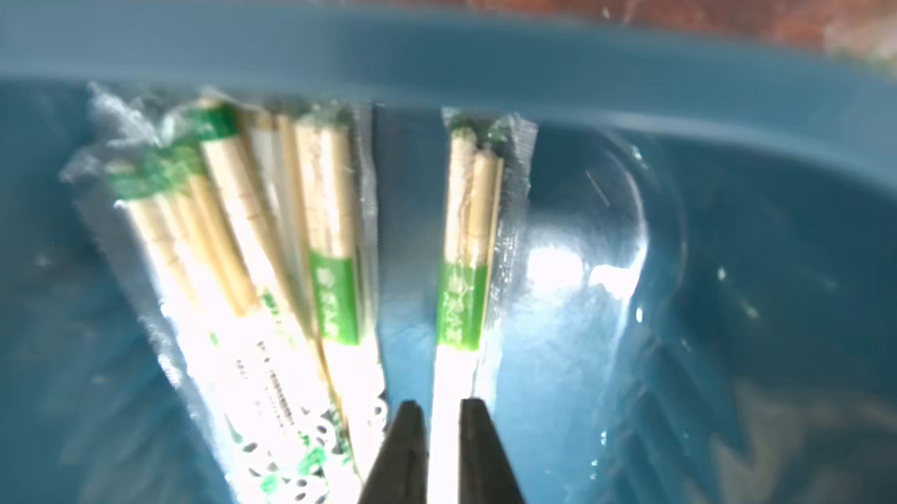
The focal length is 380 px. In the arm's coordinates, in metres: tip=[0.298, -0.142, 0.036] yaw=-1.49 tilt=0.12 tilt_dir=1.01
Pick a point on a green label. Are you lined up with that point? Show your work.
Green label: pixel (461, 302)
Spot straight below the gripper: (447, 363)
Gap right in the image ≈ 0.004 m
Gap up in the image ≈ 0.021 m
Image right, in the arm's axes = (cos(yaw), sin(yaw)) = (cos(-1.49), sin(-1.49)) = (0.081, -0.997)
Image up, in the arm's axes = (-sin(yaw), cos(yaw)) = (0.997, 0.081)
Move = gap right × image right + gap up × image up = 0.004 × (0.081, -0.997) + 0.021 × (0.997, 0.081) = (0.021, -0.002) m
Goal = tip + move = (0.298, -0.142) + (0.021, -0.002) = (0.319, -0.144) m
Length of the move = √(0.021² + (-0.002)²) = 0.021 m
Lined up (within 0.02 m)? 0.021 ≥ 0.02, so no
